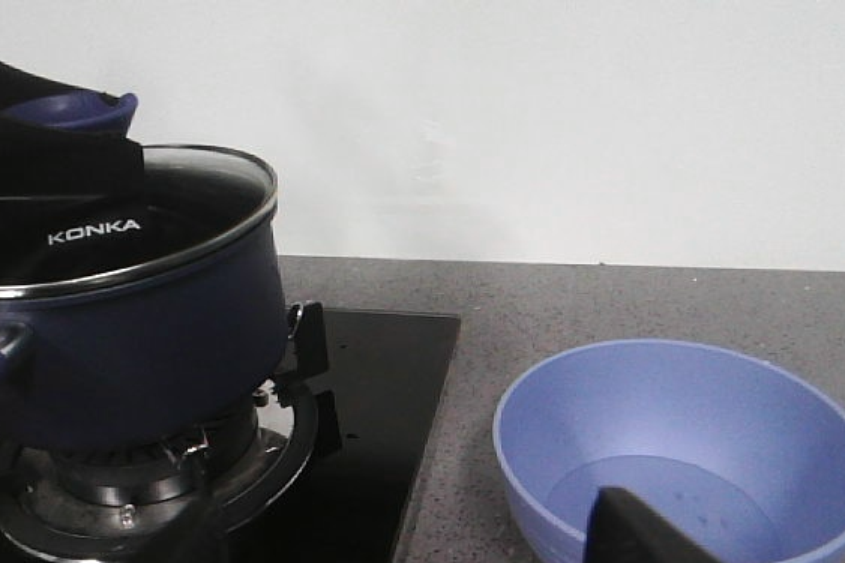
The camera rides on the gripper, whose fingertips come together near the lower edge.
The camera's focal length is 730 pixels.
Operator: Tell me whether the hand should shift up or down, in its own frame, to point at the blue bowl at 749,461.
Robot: down
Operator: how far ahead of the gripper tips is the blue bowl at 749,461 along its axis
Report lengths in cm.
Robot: approximately 21.2 cm
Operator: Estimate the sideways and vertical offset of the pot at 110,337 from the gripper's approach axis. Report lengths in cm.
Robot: left 12.1 cm, down 3.1 cm
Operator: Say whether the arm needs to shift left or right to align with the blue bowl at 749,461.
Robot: right
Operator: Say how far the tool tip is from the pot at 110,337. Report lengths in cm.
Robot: approximately 22.2 cm
